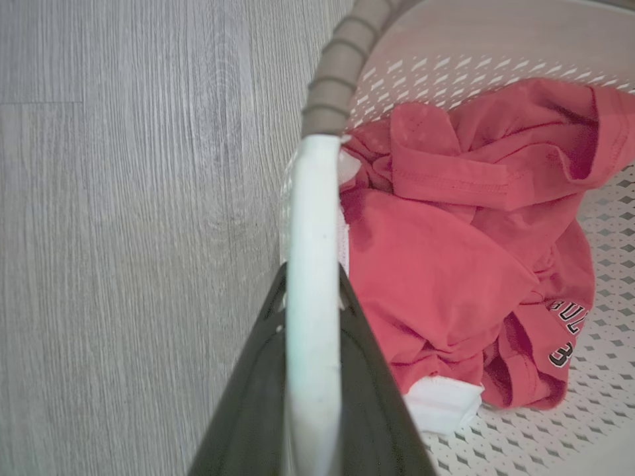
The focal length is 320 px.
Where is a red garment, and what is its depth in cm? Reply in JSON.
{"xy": [471, 266], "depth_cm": 17.8}
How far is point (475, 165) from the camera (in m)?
0.17
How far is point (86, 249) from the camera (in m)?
0.23
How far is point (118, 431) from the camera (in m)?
0.22
